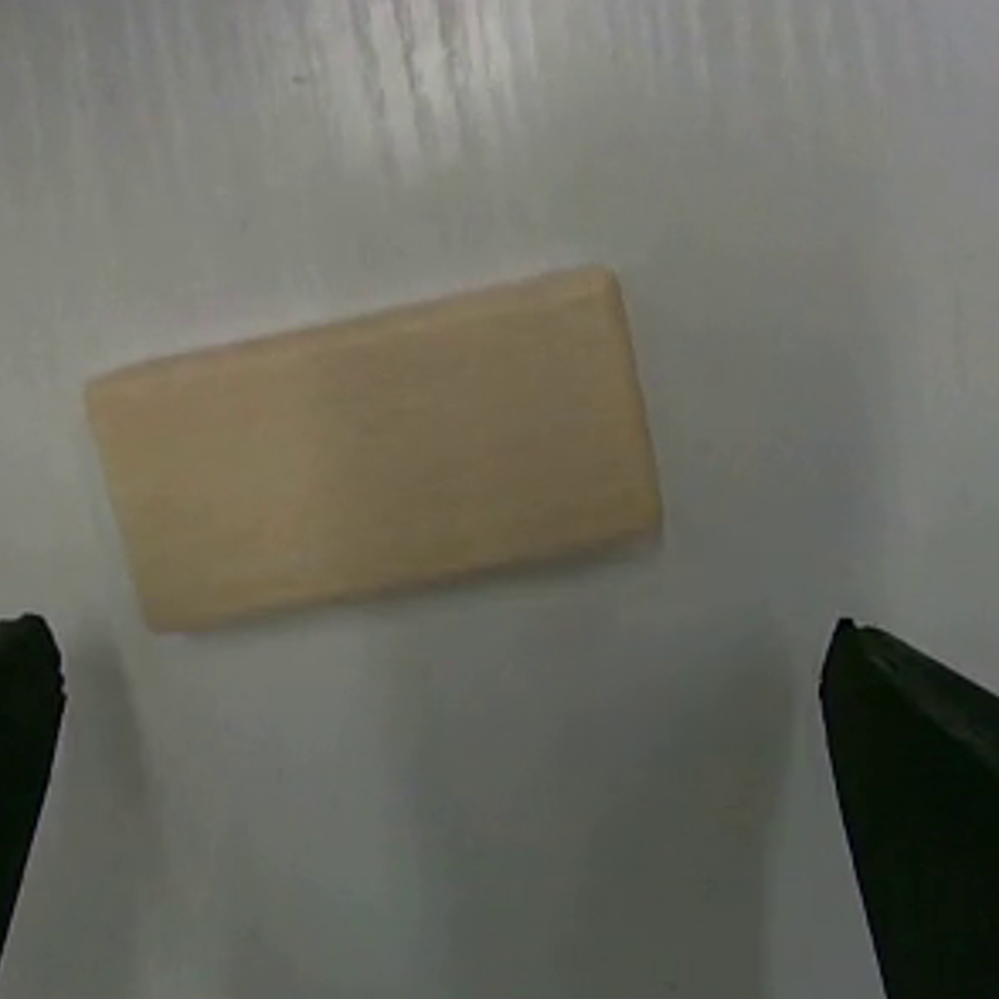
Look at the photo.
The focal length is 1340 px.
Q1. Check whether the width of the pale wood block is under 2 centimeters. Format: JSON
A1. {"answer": false}

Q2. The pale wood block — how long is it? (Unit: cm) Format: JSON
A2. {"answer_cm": 5.9}

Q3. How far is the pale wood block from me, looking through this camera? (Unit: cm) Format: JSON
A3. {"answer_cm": 14.6}

